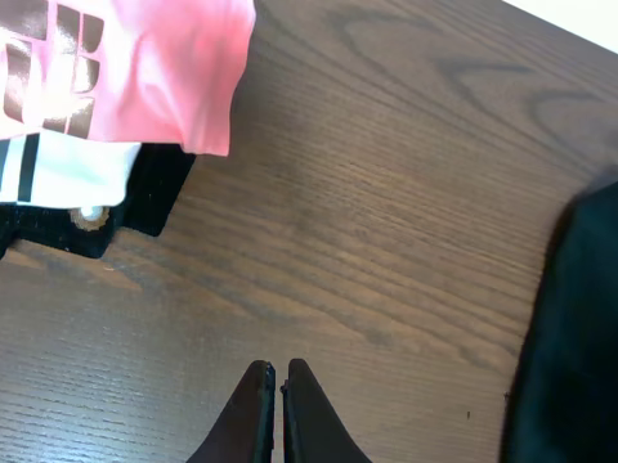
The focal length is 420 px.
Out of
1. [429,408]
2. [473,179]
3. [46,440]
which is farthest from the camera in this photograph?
[473,179]

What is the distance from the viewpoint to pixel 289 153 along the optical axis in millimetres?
314

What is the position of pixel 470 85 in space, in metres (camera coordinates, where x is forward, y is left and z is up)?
(0.391, -0.145, 0.132)

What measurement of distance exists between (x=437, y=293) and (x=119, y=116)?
0.857 ft

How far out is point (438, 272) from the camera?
1.121ft

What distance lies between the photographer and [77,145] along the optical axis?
196 mm

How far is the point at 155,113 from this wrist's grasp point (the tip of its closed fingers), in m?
0.158

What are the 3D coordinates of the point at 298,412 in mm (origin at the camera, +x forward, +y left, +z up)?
(68, 2, -30)

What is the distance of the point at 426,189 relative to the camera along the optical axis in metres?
0.353

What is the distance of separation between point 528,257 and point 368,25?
243 mm

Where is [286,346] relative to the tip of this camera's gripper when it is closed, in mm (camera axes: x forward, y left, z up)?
(192, 6, -45)

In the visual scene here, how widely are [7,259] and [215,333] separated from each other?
0.135m

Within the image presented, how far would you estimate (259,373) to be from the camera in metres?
0.083

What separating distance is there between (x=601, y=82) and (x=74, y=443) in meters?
0.562

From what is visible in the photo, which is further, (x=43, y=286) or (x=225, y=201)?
(x=225, y=201)

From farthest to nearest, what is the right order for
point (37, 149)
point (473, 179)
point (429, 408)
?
point (473, 179)
point (429, 408)
point (37, 149)

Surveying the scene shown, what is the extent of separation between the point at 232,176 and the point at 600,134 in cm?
37.6

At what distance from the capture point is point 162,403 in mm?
252

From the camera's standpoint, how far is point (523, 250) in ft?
1.235

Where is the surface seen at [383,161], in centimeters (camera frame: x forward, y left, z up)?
(34.3, -5.8, 5.6)

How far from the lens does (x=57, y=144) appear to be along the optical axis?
191mm

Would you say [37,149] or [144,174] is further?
[144,174]

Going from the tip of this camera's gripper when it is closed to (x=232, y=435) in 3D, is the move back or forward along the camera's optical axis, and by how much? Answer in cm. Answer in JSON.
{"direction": "back", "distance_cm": 3.4}

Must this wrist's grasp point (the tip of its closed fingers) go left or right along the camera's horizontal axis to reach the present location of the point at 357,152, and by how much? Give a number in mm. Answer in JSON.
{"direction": "right", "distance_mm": 47}

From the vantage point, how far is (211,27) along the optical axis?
0.205m

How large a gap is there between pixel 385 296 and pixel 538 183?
19.3 cm

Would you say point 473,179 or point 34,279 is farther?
point 473,179
